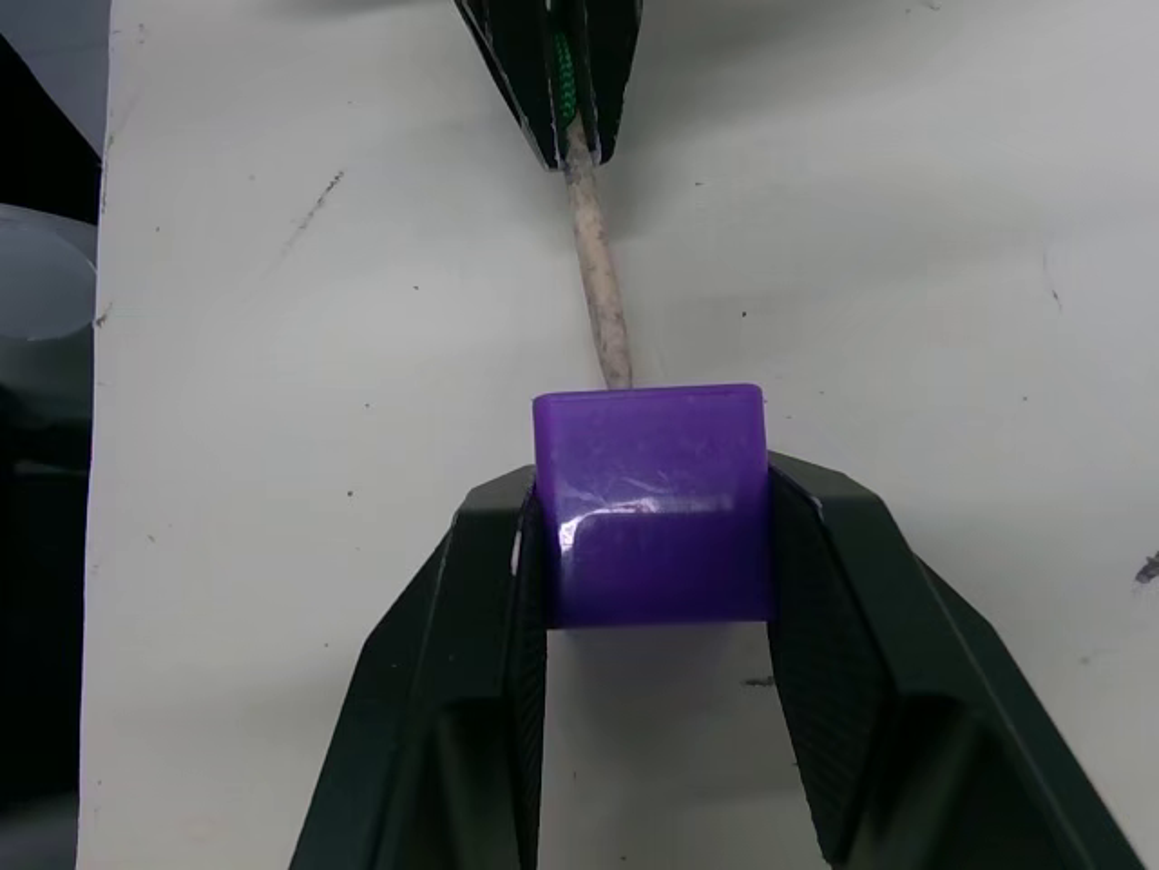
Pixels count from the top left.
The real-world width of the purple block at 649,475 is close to 3 cm.
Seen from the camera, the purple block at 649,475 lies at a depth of 8 cm.
